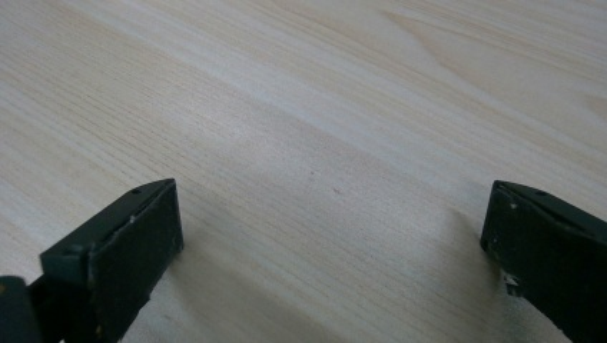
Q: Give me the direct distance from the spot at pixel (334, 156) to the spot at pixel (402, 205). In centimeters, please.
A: ~2.9cm.
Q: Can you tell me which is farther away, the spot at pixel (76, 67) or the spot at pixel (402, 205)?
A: The spot at pixel (76, 67).
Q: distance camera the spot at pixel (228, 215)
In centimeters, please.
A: ~10.3cm.
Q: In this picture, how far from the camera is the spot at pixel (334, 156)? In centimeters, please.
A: ~11.2cm.
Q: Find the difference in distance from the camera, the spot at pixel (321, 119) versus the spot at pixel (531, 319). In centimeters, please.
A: ~2.9cm.
